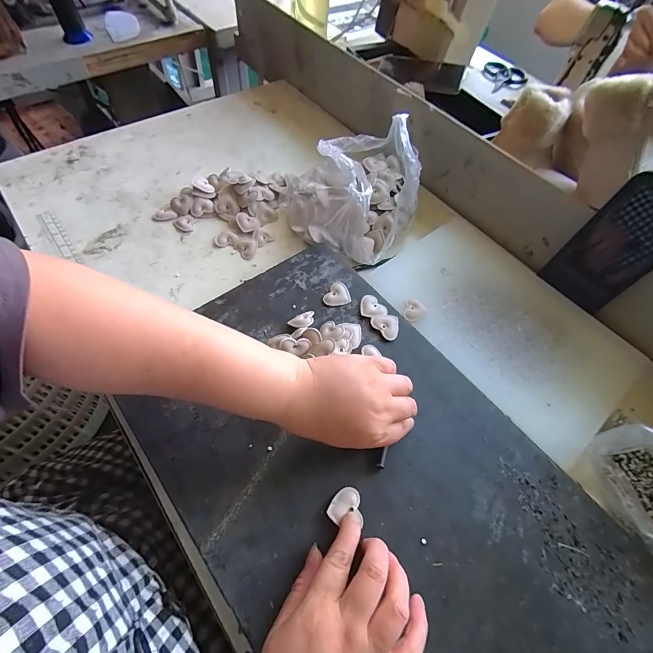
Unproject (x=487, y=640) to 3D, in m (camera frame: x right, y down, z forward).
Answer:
(0.122, 0.239, 0.266)

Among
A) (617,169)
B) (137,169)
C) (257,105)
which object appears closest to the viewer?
(617,169)

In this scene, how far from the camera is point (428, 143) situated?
0.538 metres

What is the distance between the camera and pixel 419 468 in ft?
1.079

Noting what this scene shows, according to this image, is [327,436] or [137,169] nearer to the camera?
[327,436]

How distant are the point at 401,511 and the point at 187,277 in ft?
1.203

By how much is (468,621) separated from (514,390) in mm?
213

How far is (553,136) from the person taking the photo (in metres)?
0.495

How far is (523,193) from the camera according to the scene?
469 mm

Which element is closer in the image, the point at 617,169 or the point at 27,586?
the point at 27,586

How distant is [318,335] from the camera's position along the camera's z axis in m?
0.367

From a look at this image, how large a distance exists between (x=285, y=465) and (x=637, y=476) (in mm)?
352

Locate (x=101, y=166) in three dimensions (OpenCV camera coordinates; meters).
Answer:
(-0.355, -0.253, 0.553)

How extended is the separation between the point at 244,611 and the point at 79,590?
13.5 centimetres

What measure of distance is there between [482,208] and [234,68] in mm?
1070

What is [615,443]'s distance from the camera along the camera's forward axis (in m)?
0.335

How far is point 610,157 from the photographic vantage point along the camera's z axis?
1.306 feet

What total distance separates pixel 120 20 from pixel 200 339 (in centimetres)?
106.3

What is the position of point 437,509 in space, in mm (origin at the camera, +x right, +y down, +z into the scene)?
(99, 163, 312)

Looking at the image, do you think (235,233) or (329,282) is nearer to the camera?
(329,282)

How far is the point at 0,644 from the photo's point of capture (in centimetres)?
13.9

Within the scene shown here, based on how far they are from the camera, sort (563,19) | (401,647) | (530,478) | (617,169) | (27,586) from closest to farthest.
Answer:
(27,586) → (401,647) → (530,478) → (617,169) → (563,19)

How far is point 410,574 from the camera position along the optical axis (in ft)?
0.933
